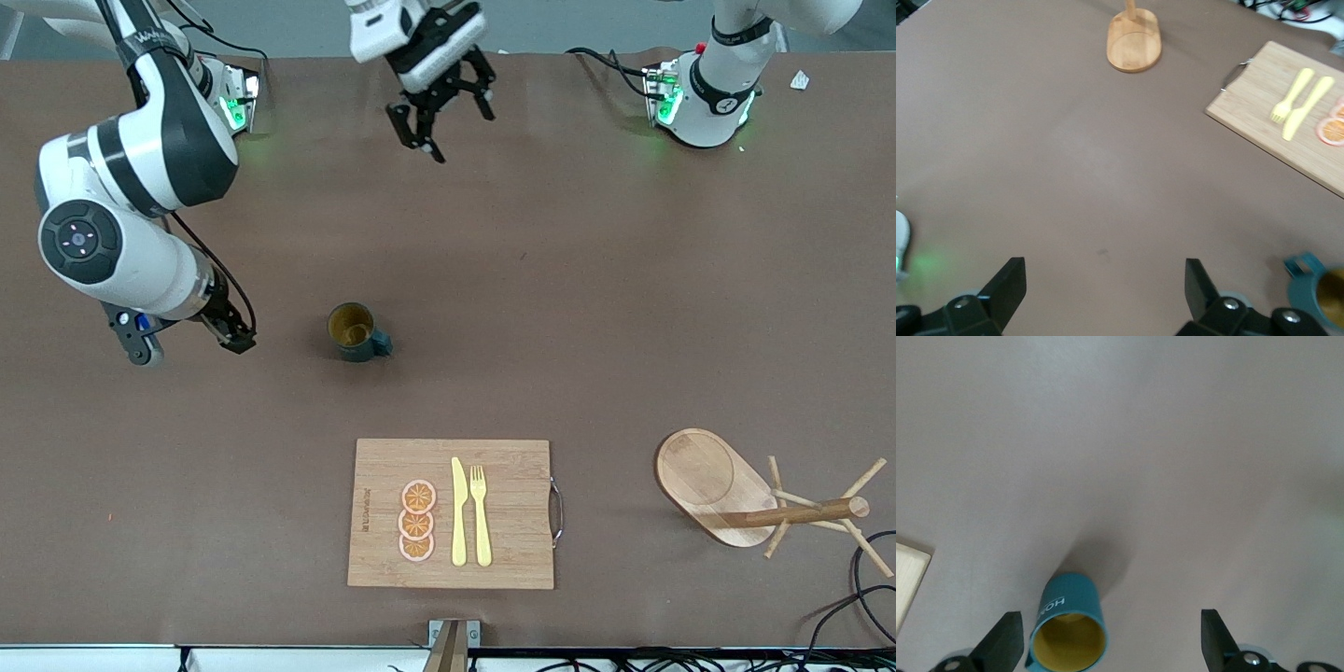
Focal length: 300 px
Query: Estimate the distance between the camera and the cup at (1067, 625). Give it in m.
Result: 0.391 m
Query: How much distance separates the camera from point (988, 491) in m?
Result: 0.364 m
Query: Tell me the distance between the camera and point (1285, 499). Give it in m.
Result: 0.424 m
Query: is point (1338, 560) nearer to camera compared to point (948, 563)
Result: no
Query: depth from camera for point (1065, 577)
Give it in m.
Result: 0.380 m
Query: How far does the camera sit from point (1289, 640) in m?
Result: 0.483 m
